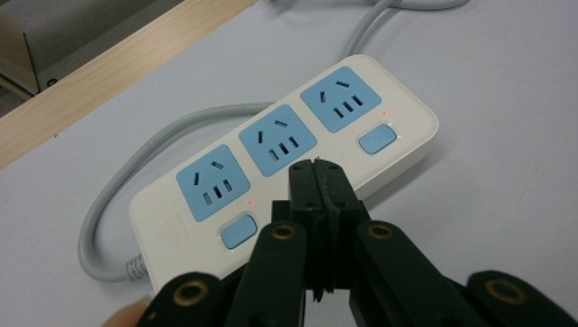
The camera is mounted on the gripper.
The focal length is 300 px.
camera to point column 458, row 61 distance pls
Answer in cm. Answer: 19.9
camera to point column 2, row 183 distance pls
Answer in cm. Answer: 23.5
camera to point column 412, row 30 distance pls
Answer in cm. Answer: 21.8
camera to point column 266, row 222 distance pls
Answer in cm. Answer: 14.6
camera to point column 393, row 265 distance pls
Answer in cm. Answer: 6.1
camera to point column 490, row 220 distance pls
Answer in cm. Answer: 15.4
